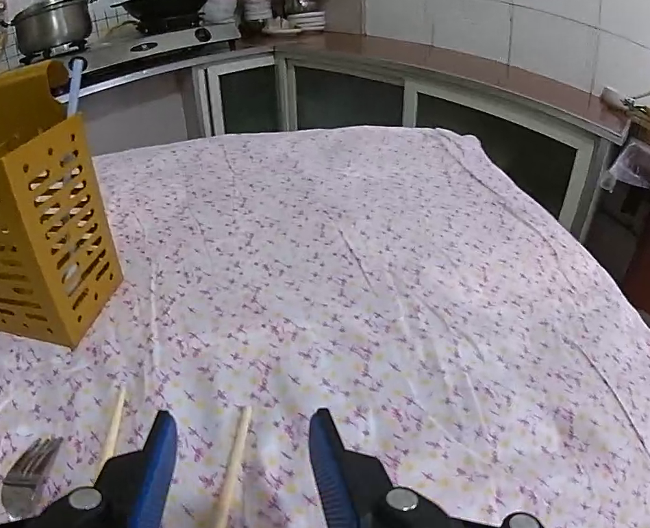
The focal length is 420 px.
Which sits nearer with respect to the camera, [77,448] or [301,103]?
[77,448]

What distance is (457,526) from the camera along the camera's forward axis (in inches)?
2.86

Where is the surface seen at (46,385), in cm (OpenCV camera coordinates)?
(-16.3, 7.0, 20.2)

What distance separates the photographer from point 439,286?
0.287m

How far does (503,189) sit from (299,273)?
0.838 ft

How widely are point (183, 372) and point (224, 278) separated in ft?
0.279

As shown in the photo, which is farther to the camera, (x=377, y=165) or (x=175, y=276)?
(x=377, y=165)

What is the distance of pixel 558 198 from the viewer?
0.926 meters

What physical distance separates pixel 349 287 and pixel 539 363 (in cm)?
13.6

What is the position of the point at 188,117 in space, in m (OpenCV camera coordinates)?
(-0.424, -0.490, 1.273)

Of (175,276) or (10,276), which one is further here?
(175,276)

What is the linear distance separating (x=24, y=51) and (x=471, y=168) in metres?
1.263

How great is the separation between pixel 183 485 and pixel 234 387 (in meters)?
0.062

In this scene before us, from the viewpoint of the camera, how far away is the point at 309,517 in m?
0.159

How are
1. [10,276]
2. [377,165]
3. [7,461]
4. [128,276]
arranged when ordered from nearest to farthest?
[7,461], [10,276], [128,276], [377,165]

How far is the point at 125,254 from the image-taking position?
0.309 metres

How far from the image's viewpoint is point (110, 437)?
0.586ft

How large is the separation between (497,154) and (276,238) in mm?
881

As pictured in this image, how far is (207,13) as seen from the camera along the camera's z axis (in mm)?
1400

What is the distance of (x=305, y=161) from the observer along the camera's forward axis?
0.449m

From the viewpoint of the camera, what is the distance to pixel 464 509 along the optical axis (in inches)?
6.37

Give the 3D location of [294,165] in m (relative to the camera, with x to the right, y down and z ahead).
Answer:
(-0.030, -0.105, 0.441)

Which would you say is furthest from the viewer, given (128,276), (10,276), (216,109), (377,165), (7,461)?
(216,109)
